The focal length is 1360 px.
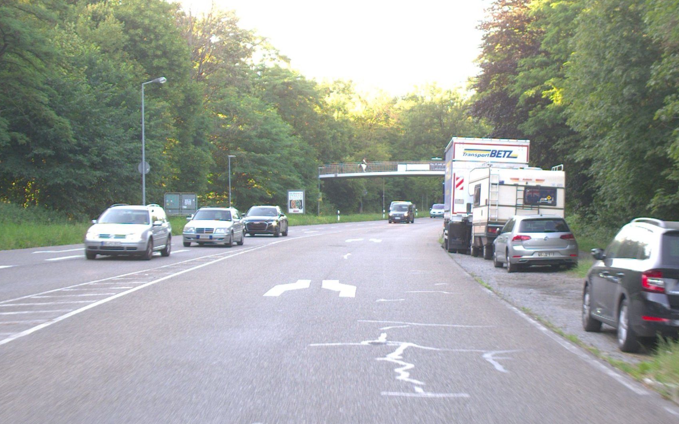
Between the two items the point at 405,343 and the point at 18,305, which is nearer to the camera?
the point at 405,343

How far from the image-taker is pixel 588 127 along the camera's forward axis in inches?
1924

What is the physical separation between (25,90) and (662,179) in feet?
105

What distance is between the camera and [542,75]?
2180 inches

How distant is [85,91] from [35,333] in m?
54.4

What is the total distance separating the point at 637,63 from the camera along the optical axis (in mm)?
40833

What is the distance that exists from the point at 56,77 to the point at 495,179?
33278 mm

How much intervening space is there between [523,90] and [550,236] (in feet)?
80.8

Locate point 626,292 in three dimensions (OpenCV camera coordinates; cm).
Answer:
(299, 83, 1418)

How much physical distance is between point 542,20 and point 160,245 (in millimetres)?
29429

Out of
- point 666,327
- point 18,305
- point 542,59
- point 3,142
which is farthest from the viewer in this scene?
point 3,142

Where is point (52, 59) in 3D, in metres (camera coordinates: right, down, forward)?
(-13.21, -6.99, 62.73)

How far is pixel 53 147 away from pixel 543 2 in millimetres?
24923

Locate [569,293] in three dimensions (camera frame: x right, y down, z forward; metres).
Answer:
(4.35, 1.53, 25.72)

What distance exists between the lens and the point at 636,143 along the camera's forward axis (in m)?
41.0

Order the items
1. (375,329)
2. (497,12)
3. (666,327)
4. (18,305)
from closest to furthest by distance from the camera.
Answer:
1. (666,327)
2. (375,329)
3. (18,305)
4. (497,12)

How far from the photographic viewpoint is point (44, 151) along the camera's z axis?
221ft

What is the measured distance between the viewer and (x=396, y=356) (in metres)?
13.8

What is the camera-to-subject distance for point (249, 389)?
1125cm

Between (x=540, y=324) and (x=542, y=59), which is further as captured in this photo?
(x=542, y=59)

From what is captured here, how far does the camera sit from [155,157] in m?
75.5

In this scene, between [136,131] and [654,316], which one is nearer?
[654,316]

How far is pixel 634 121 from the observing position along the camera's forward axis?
43.9 meters
